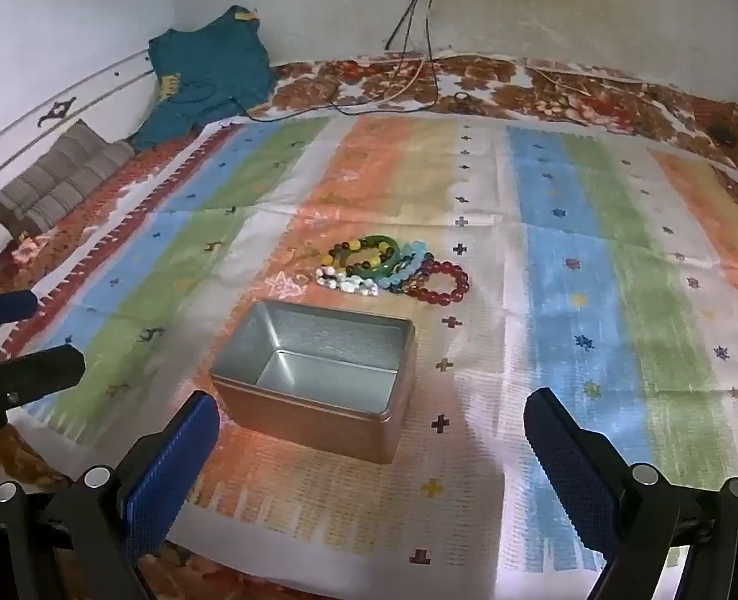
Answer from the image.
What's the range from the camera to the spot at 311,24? The spot at 311,24 sits about 38.9 inches away.
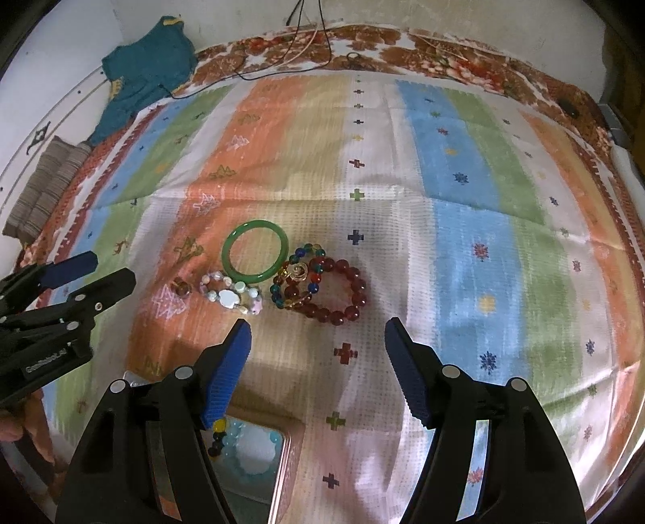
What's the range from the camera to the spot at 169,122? The spot at 169,122 sits about 17.0 inches away.
